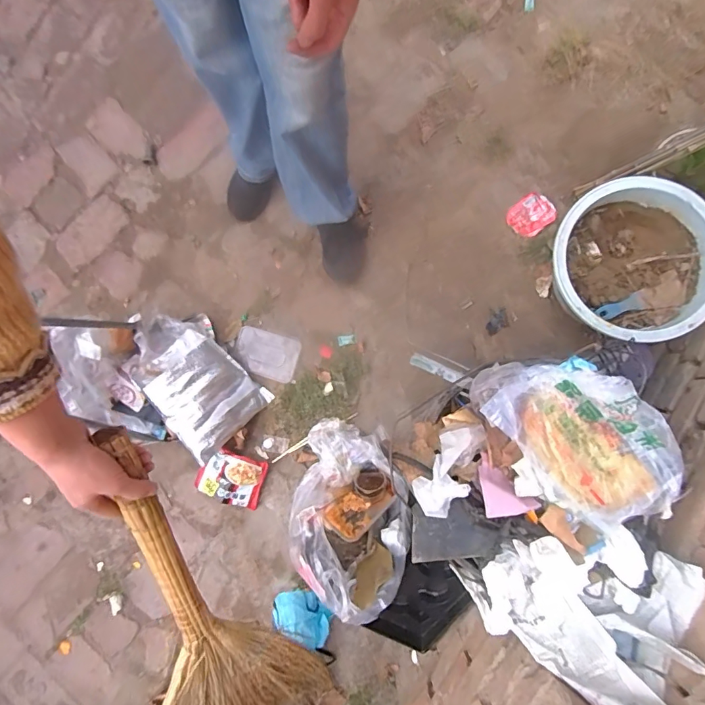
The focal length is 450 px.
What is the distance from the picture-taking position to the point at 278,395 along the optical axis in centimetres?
108.5

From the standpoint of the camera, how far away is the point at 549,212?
1060mm

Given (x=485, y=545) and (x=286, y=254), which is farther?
(x=286, y=254)

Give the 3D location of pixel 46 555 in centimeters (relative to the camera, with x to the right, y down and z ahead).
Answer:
(-71.4, 47.4, 104.7)

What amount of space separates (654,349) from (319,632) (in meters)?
0.979

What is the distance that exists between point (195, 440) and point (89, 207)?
70.3 cm

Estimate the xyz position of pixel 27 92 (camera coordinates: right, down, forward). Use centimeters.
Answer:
(-85.3, -68.1, 119.7)

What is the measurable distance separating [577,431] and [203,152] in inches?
42.48

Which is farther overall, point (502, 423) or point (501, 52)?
point (501, 52)

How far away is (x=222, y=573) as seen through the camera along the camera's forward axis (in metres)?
1.025

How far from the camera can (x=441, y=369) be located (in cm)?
67.5

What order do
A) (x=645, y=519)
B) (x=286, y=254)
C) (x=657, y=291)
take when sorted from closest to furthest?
(x=645, y=519)
(x=657, y=291)
(x=286, y=254)

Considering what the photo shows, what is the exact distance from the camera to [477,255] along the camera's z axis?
110.5 centimetres

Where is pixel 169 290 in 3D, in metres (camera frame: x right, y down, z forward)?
(-0.458, -0.155, 1.132)

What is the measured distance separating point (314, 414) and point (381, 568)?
1.238 feet

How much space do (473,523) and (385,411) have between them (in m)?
0.465

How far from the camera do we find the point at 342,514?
907mm

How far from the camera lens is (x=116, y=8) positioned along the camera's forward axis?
3.848 feet

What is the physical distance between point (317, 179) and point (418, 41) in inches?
21.88

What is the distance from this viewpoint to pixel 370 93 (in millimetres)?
1158

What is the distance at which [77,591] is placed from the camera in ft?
3.377

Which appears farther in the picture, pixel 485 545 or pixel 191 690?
pixel 191 690

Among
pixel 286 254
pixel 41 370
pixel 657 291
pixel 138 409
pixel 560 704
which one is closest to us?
pixel 41 370
